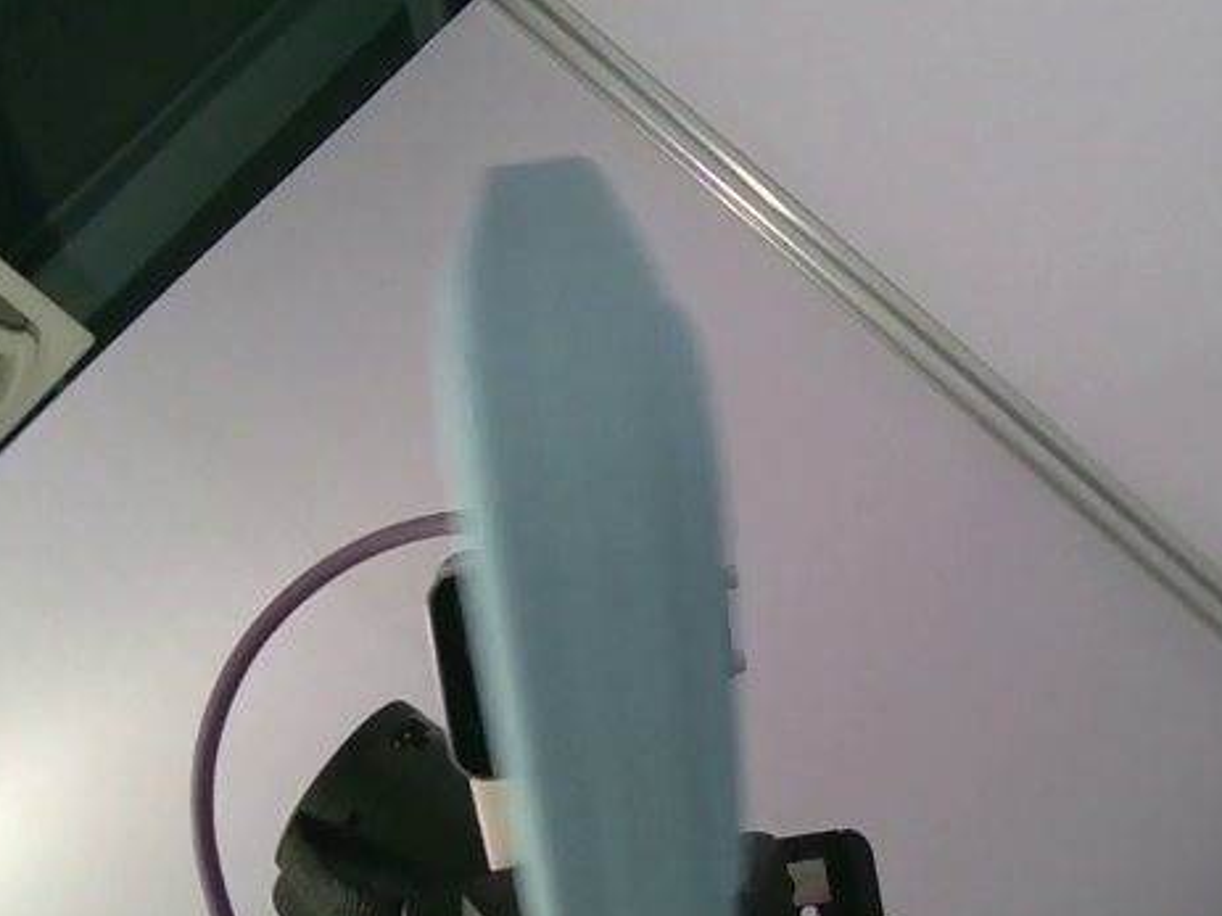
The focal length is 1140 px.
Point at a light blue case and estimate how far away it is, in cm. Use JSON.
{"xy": [579, 436], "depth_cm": 5.5}
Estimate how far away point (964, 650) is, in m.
0.878
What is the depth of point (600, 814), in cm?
6.2
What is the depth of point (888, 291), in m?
0.892
